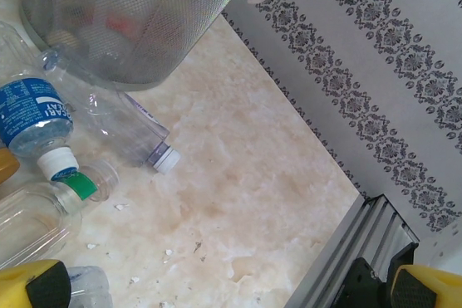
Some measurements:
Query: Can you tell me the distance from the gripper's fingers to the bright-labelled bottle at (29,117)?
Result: The fingertips are 267 mm from the bright-labelled bottle at (29,117).
